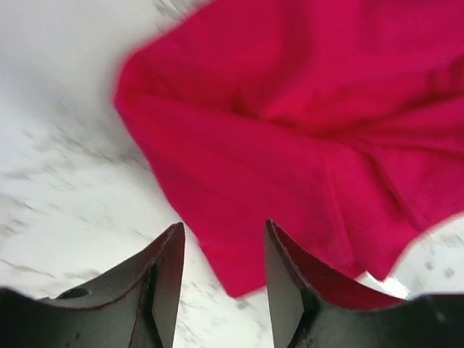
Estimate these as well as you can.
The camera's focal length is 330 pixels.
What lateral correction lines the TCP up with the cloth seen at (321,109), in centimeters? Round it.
right 6 centimeters
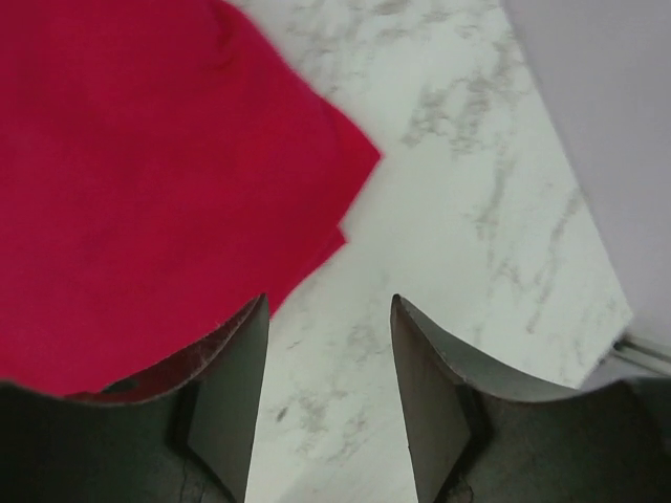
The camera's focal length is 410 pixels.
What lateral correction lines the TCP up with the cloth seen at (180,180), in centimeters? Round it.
left 9 centimeters
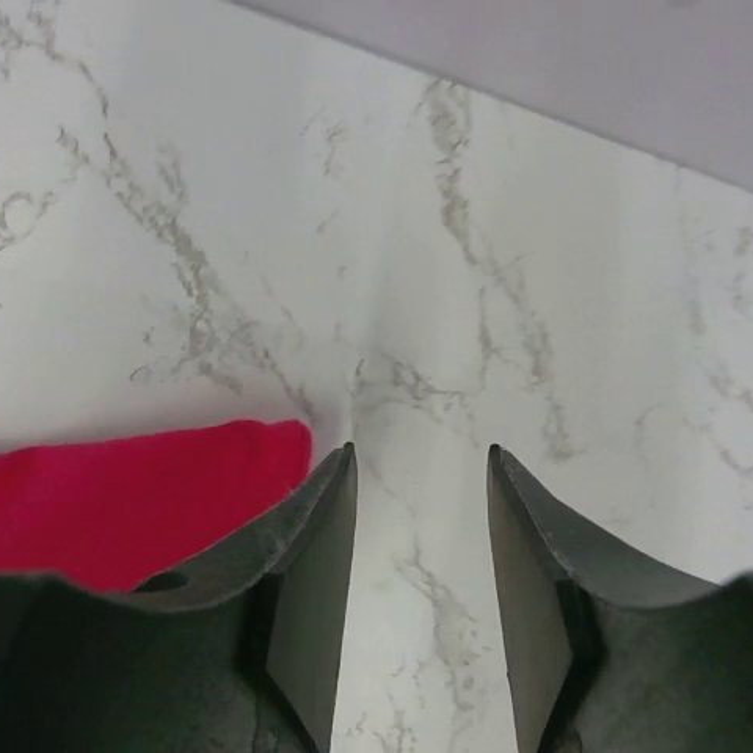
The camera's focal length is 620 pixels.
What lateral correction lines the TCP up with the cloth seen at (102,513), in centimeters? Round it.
left 9 centimeters
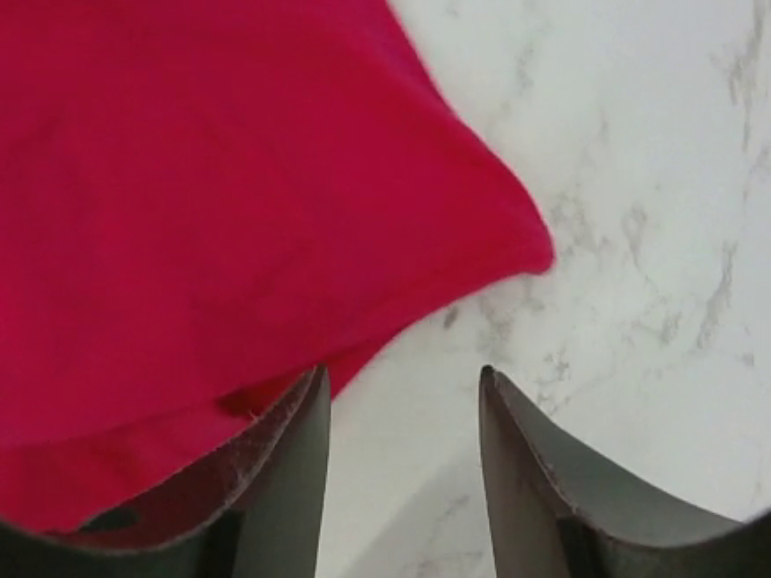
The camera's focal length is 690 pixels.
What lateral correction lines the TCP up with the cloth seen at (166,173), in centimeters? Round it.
left 9 centimeters
